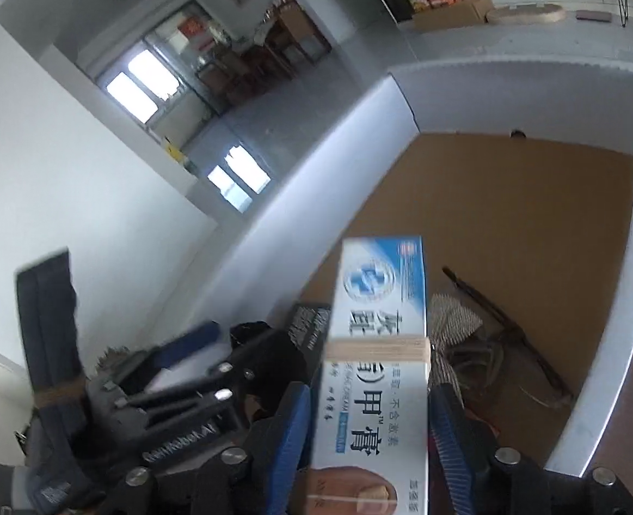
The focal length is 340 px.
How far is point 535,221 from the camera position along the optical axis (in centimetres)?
24.6

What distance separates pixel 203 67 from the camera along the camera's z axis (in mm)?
4131

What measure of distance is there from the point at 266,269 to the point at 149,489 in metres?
0.261

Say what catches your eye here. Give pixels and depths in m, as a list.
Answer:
- blue-white ointment carton (377, 385): 0.110 m

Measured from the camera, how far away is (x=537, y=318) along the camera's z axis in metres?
0.200

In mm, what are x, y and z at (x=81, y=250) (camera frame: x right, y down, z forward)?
(-1899, -133, 2224)

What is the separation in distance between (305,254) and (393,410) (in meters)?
0.244

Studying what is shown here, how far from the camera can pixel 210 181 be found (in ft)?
10.455

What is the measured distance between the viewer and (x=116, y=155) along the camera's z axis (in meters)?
2.326

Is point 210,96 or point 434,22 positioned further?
point 210,96

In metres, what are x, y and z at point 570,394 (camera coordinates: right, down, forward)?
(0.160, 0.083, 0.155)

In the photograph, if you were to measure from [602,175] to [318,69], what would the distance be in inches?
154.94

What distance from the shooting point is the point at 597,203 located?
214 millimetres

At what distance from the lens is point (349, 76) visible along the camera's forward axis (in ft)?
8.992

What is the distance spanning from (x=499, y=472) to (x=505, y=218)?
0.840 feet

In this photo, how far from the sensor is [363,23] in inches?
148.64

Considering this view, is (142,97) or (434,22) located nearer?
(434,22)

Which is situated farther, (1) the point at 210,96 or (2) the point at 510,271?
(1) the point at 210,96
